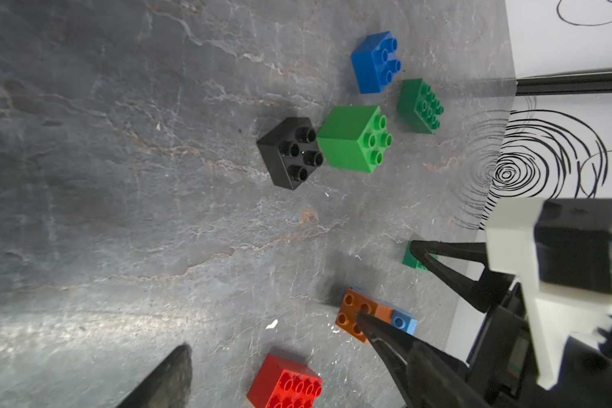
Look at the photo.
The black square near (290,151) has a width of 1.4 in.
